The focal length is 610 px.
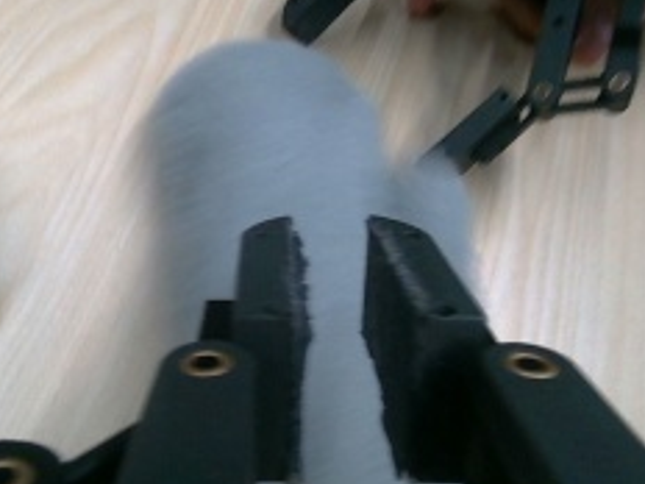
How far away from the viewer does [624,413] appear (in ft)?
0.663

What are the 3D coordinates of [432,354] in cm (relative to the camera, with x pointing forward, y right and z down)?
(7.8, 1.4, 1.4)

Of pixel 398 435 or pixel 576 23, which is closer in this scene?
pixel 398 435

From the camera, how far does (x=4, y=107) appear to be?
0.207 meters

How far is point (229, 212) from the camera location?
19.0 cm

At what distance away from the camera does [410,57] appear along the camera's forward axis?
0.267 metres

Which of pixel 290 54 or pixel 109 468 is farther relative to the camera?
pixel 290 54

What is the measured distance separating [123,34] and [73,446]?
160mm

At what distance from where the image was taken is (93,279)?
7.18 inches

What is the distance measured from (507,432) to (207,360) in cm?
3.4

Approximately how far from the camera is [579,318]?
21.7cm

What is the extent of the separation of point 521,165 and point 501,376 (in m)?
0.193

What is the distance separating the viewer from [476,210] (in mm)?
231

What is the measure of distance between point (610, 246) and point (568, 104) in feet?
0.208

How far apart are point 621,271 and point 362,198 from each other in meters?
0.102

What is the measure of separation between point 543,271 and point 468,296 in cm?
15.3

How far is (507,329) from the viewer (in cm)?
20.8

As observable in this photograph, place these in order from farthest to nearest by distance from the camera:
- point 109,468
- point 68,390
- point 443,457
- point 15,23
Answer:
point 15,23 → point 68,390 → point 443,457 → point 109,468

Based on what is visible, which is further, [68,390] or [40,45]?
[40,45]

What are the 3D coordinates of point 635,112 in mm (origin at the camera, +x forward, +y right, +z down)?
(281, 141, -59)

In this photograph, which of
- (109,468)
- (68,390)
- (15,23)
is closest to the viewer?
(109,468)

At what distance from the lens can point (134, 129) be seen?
215 mm

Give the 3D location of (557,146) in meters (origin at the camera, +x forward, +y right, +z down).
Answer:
(0.259, 0.098, -0.040)
